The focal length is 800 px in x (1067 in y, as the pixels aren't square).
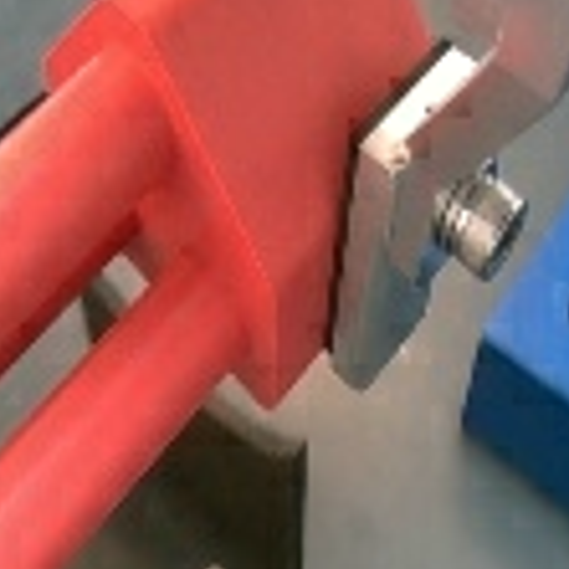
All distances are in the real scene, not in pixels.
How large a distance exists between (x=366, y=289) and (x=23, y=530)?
0.058 m

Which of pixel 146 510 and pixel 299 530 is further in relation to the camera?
pixel 146 510

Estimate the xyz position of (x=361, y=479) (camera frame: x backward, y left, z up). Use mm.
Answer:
(-348, -33, -64)

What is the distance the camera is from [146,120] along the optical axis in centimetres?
11.6

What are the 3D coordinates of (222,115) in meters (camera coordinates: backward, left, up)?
(-0.115, 0.009, 0.018)

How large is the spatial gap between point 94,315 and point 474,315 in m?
0.182

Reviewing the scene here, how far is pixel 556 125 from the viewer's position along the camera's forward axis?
0.463 metres

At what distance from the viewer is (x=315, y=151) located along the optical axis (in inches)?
4.83

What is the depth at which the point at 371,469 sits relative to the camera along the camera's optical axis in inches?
13.81

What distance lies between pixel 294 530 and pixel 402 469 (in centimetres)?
7.2

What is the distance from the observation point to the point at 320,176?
0.403ft

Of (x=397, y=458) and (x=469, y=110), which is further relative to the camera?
(x=397, y=458)

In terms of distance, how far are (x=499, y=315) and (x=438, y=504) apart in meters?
0.065

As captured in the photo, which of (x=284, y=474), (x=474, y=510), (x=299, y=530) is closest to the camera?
(x=284, y=474)

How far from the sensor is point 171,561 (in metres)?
0.320

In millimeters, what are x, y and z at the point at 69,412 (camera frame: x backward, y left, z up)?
(-115, 32, -14)

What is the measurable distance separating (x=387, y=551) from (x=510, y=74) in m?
0.247

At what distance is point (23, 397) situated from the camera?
1.213ft

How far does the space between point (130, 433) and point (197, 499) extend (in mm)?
223

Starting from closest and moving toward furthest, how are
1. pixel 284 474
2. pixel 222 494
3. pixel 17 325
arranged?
pixel 17 325 → pixel 284 474 → pixel 222 494

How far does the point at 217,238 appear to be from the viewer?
121mm

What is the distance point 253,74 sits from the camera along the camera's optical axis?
0.387ft

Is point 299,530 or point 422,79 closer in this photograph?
point 422,79
